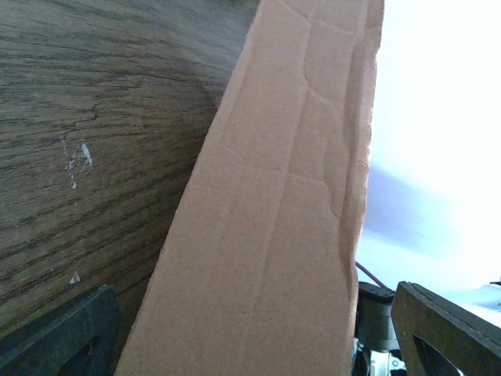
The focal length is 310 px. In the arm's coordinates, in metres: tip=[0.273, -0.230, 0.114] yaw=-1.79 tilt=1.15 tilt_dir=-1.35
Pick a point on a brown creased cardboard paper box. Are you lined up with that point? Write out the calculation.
Brown creased cardboard paper box: at (251, 295)
Going straight down, the gripper lands at: (255, 302)
Error right in the picture ~ -0.013 m
Error up in the picture ~ 0.007 m
Picture right, in the arm's axes = (cos(yaw), sin(yaw)) = (cos(-1.79), sin(-1.79)) = (-0.217, -0.976)
Picture up, in the arm's axes = (-sin(yaw), cos(yaw)) = (0.976, -0.217)
Move = error right * picture right + error up * picture up = -0.013 * (-0.217, -0.976) + 0.007 * (0.976, -0.217) = (0.010, 0.011) m
Target = tip + move = (0.273, -0.230) + (0.010, 0.011) = (0.283, -0.219) m
Distance to move = sqrt(0.010**2 + 0.011**2) = 0.015 m
Lined up (within 0.02 m)? 0.015 < 0.02, so yes
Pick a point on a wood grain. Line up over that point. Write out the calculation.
Wood grain: at (122, 78)
Going straight down, the gripper lands at: (255, 302)
Error right in the picture ~ 0.042 m (as if seen from straight overhead; perspective puts the point's pixel left of the landing spot)
Error up in the picture ~ 0.097 m
Picture right, in the arm's axes = (cos(yaw), sin(yaw)) = (cos(-1.79), sin(-1.79)) = (-0.217, -0.976)
Picture up, in the arm's axes = (-sin(yaw), cos(yaw)) = (0.976, -0.217)
Move = error right * picture right + error up * picture up = 0.042 * (-0.217, -0.976) + 0.097 * (0.976, -0.217) = (0.086, -0.062) m
Target = tip + move = (0.273, -0.230) + (0.086, -0.062) = (0.359, -0.292) m
Distance to move = sqrt(0.086**2 + (-0.062)**2) = 0.106 m
Lined up before the move (within 0.02 m)? 0.106 >= 0.02, so no
